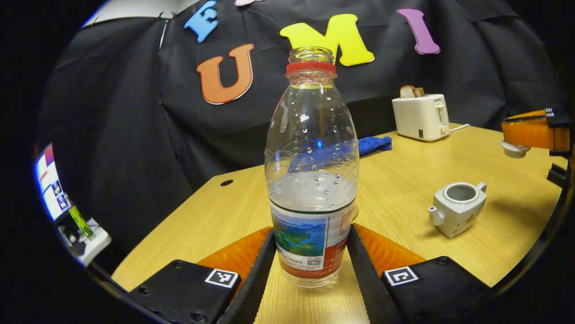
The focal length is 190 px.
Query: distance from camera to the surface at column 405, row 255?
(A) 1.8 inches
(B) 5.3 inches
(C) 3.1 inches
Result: (C)
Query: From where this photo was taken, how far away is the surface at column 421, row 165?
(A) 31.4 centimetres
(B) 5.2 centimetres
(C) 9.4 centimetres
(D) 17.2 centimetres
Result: (A)
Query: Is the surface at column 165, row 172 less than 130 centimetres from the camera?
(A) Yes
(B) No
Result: (A)
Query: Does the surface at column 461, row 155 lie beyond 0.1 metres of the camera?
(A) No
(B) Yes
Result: (B)
